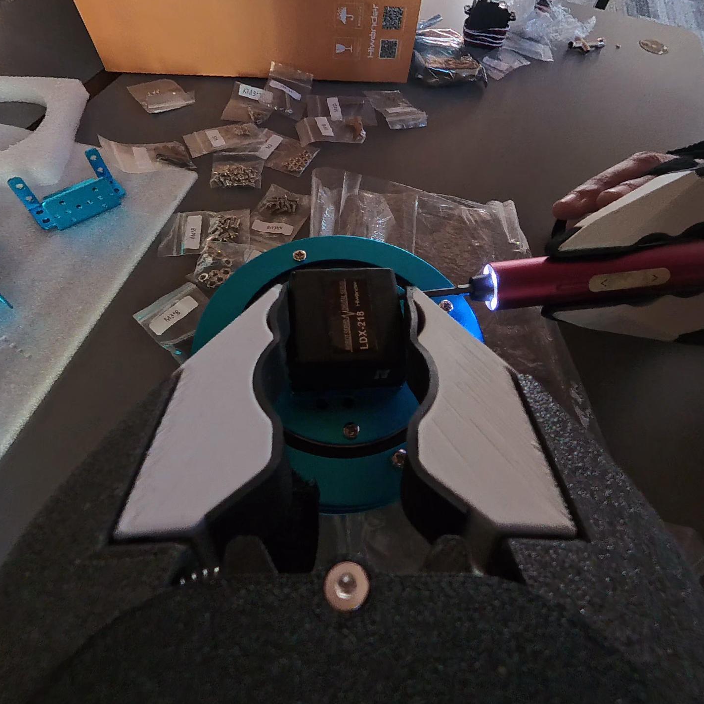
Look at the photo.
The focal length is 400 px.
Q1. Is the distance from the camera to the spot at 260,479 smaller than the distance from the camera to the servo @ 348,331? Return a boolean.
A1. true

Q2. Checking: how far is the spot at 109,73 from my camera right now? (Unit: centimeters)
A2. 35.5 cm

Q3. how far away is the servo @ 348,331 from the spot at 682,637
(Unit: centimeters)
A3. 10.4 cm

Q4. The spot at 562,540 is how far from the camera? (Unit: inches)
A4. 2.5 in

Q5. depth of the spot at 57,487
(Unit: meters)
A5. 0.200 m

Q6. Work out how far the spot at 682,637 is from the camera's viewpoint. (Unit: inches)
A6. 2.1 in

